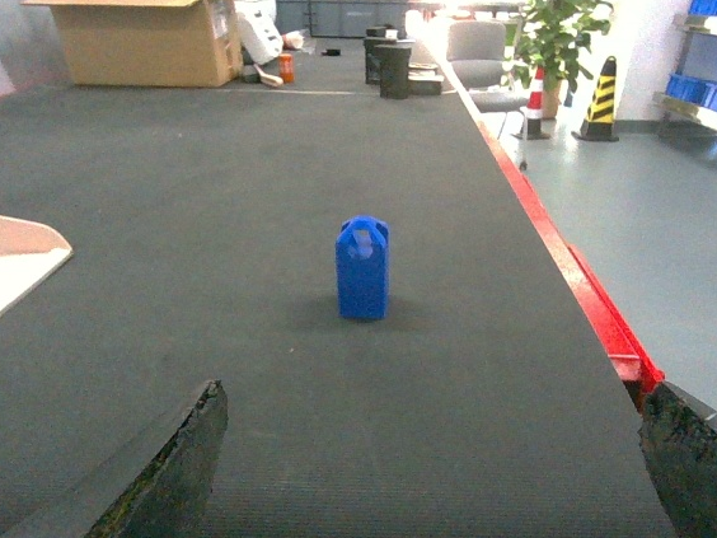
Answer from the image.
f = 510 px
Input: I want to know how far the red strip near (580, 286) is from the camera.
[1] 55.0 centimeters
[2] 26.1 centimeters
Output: [1] 55.0 centimeters
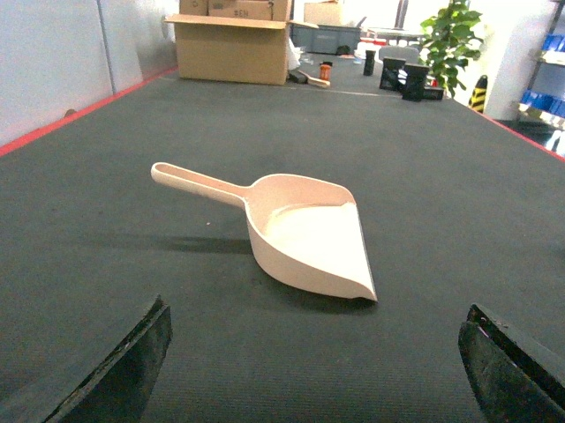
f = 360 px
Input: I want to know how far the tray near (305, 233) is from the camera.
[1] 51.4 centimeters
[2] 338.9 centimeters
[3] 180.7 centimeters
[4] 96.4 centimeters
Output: [1] 51.4 centimeters
